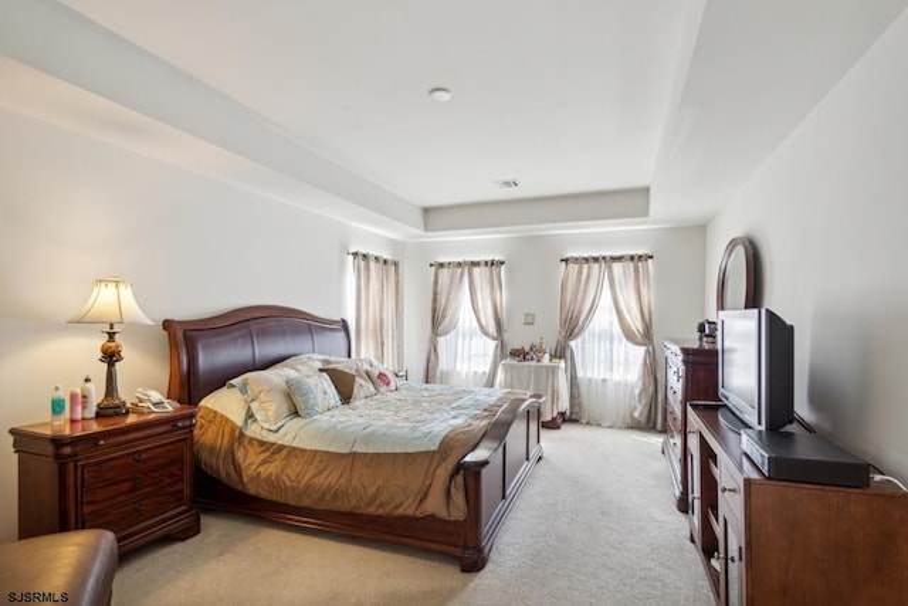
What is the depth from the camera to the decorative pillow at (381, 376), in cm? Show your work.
Edges: (370, 360), (390, 391)
Physical size across the view ≈ 34.8 cm
Size in pixels = √((390 - 370)² + (391 - 360)²) = 37 px
Focal length ≈ 450 px
Distance from the camera = focal length · physical size / size in pixels = 450 · 34.8 / 37 = 423.2 cm
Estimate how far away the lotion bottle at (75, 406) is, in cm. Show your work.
Edges: (75, 388), (76, 421)
Physical size across the view ≈ 17.8 cm
Size in pixels = √((76 - 75)² + (421 - 388)²) = 33 px
Distance from the camera = focal length · physical size / size in pixels = 450 · 17.8 / 33 = 242.7 cm
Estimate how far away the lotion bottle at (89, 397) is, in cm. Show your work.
Edges: (87, 375), (90, 418)
Physical size across the view ≈ 24.6 cm
Size in pixels = √((90 - 87)² + (418 - 375)²) = 43 px
Distance from the camera = focal length · physical size / size in pixels = 450 · 24.6 / 43 = 257.4 cm
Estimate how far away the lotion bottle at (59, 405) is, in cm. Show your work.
Edges: (58, 385), (58, 424)
Physical size across the view ≈ 20.2 cm
Size in pixels = 424 - 385 = 39 px
Distance from the camera = focal length · physical size / size in pixels = 450 · 20.2 / 39 = 233.1 cm
